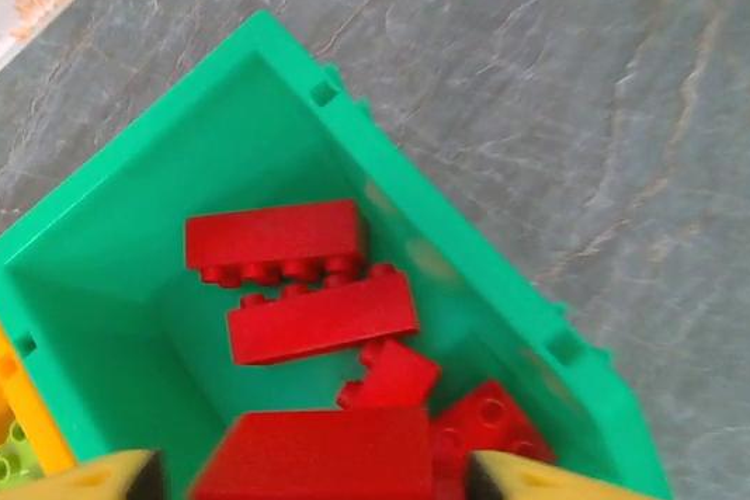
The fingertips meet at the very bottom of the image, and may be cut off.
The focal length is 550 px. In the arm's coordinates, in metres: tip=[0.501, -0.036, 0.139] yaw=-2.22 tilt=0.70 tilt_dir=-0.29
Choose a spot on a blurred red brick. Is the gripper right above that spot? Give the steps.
Blurred red brick: pixel (322, 478)
Spot straight below the gripper: (315, 477)
Error right in the image ≈ 0.003 m
Error up in the image ≈ 0.001 m
Image right, in the arm's axes = (cos(yaw), sin(yaw)) = (cos(-2.22), sin(-2.22)) = (-0.605, -0.797)
Image up, in the arm's axes = (-sin(yaw), cos(yaw)) = (0.797, -0.605)
Move = error right · image right + error up · image up = 0.003 · (-0.605, -0.797) + 0.001 · (0.797, -0.605) = (-0.001, -0.003) m
New position = tip + move = (0.501, -0.036) + (-0.001, -0.003) = (0.500, -0.039) m
Distance to move = √((-0.001)² + (-0.003)²) = 0.003 m
Lined up (within 0.02 m)? 0.003 < 0.02, so yes
